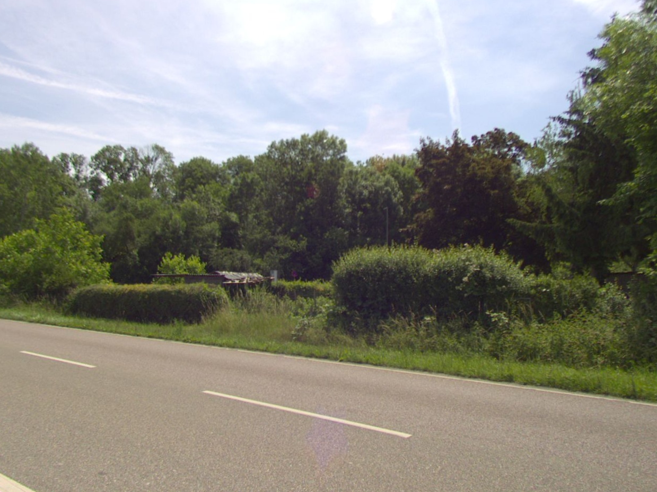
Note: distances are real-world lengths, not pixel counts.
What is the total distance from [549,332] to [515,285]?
5.03 ft

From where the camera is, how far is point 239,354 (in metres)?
11.0

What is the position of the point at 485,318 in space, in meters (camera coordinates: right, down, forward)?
(3.37, 1.53, 11.62)

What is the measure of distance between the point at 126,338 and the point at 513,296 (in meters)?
10.1

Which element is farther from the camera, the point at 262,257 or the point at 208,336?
the point at 262,257

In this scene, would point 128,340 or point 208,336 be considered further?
point 208,336

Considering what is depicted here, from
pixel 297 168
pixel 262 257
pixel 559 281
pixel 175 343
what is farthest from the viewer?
pixel 297 168

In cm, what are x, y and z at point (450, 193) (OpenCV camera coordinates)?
(813, -344, 3616)

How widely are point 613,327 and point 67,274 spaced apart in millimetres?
24600

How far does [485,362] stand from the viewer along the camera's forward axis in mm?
9647

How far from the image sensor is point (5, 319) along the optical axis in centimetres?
2071

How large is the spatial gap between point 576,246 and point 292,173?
49.5 m

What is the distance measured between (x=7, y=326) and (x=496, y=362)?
1641cm

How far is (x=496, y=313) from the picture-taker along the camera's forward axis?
11549 millimetres

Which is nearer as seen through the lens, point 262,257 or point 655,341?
point 655,341

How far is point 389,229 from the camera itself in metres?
59.2

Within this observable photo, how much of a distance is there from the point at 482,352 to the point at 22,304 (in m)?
24.6

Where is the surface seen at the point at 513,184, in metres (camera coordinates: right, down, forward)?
(11.91, -3.86, 35.34)

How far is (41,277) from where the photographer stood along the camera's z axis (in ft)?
87.0

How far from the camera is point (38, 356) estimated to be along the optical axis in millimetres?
9985

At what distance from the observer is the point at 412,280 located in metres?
12.8

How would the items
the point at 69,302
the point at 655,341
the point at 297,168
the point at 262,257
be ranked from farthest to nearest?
1. the point at 297,168
2. the point at 262,257
3. the point at 69,302
4. the point at 655,341

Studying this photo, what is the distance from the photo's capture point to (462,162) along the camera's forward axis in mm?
38705
